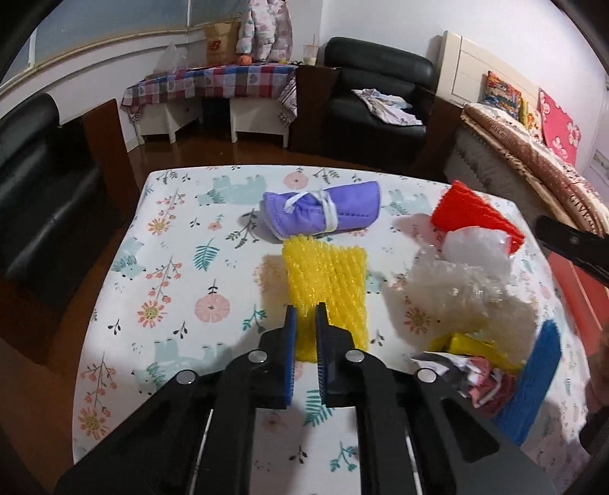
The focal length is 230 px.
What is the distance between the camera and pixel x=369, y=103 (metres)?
1.040m
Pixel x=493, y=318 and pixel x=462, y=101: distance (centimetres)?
193.4cm
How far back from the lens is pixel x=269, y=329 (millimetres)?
136mm
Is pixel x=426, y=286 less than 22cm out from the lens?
Yes
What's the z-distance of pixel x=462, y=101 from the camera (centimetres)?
119.7cm
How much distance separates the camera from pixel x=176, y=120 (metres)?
1.330m
